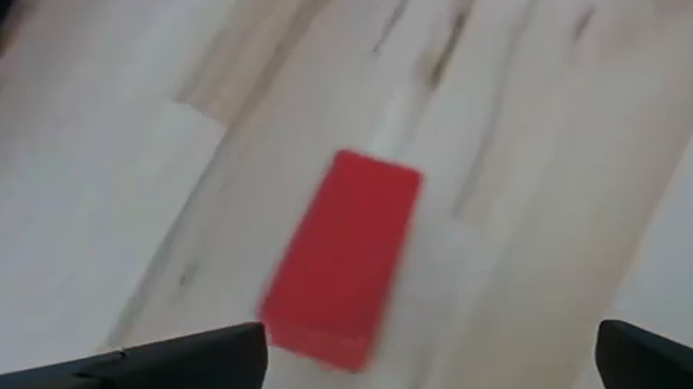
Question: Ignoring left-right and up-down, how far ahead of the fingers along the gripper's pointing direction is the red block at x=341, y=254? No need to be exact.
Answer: 30 millimetres more.

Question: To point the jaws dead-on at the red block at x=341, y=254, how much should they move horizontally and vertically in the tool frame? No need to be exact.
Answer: Move 23 millimetres left and 11 millimetres up.

